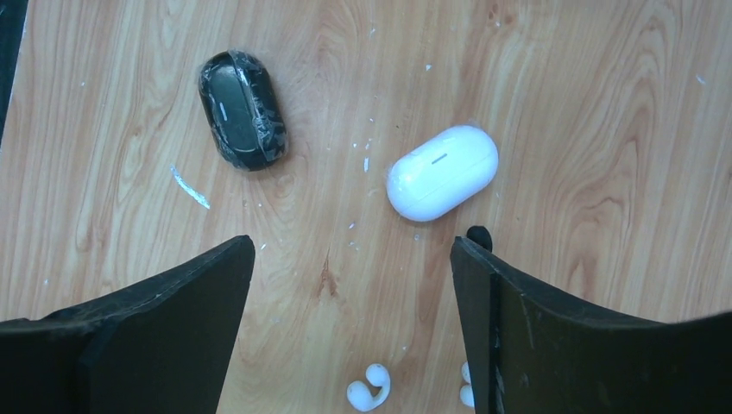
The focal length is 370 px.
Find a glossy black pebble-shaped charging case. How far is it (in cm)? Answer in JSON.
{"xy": [235, 84], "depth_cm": 19.5}
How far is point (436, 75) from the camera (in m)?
0.23
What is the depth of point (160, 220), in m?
0.22
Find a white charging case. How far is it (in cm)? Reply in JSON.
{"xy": [438, 176], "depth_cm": 20.2}
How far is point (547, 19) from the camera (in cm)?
22.8
